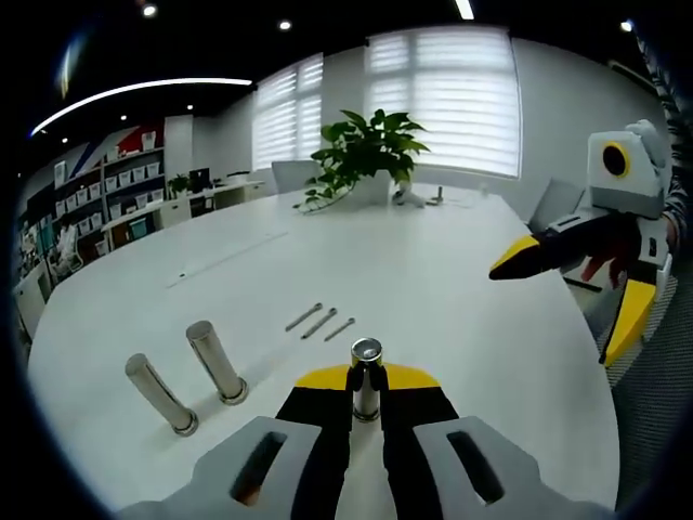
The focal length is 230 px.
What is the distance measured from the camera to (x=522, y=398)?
0.405 ft

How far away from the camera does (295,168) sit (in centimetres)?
129.8

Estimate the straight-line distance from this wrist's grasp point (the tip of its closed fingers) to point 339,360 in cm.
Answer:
6.9

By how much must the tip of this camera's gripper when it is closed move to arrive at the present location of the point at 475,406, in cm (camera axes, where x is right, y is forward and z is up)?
(8.0, 1.2, -4.4)

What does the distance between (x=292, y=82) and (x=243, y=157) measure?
72.15 inches

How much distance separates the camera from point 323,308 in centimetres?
24.5

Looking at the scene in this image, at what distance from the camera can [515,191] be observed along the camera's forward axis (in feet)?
5.841

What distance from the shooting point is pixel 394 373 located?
93mm

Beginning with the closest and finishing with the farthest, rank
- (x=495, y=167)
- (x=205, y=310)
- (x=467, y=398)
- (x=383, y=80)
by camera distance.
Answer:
1. (x=467, y=398)
2. (x=205, y=310)
3. (x=495, y=167)
4. (x=383, y=80)

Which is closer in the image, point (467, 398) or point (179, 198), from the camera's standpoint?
point (467, 398)

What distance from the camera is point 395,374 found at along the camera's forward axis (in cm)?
9.2

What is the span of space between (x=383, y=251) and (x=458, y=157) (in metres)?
2.165

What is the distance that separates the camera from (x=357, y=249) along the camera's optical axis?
40.2 cm

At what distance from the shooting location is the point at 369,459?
3.93 inches

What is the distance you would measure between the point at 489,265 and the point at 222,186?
343.6cm

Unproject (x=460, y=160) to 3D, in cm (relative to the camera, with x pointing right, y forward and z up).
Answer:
(101.9, 200.9, 106.0)

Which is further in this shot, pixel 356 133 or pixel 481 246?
pixel 356 133

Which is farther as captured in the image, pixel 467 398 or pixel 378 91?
pixel 378 91

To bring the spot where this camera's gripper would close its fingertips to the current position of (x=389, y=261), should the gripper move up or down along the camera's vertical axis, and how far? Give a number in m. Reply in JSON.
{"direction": "up", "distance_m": 0.064}

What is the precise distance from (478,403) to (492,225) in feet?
1.938

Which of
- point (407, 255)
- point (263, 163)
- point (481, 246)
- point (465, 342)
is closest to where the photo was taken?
point (465, 342)

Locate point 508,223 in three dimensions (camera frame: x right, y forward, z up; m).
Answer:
(0.488, 0.638, 0.137)

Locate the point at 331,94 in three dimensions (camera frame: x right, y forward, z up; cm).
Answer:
(-38.5, 243.5, 227.4)

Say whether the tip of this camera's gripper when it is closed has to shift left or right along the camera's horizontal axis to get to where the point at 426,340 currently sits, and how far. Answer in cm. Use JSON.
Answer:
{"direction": "right", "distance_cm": 5.7}

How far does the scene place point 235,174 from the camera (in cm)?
317.0

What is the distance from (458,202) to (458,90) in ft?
5.867

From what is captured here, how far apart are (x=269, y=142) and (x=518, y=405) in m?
4.245
